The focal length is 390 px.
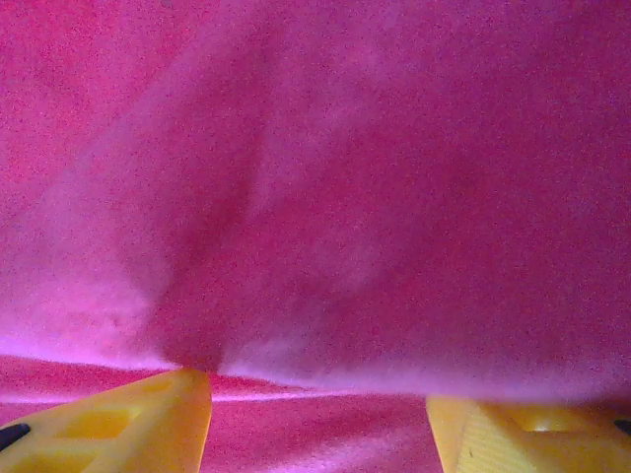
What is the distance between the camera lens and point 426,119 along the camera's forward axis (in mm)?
75

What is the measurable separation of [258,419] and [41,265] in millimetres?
69

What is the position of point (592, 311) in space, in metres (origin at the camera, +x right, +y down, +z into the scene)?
(0.051, 0.014, 0.071)

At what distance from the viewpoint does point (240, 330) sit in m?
0.085

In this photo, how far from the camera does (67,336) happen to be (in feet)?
0.311

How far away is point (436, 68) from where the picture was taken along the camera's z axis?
0.235 feet

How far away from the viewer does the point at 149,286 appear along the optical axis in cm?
9.0

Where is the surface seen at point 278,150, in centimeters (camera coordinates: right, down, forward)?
(-0.8, -1.8, 8.0)

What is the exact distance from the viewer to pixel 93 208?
88 millimetres

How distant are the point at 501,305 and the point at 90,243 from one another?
0.092 m

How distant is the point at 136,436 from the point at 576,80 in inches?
3.74

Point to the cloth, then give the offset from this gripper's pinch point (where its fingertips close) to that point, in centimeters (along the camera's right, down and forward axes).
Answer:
(336, 197), offset (0.3, -4.4, -1.3)

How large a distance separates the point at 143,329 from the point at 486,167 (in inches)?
3.32

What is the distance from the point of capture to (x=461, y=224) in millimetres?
78

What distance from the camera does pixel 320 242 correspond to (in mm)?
82

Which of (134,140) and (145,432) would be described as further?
(134,140)
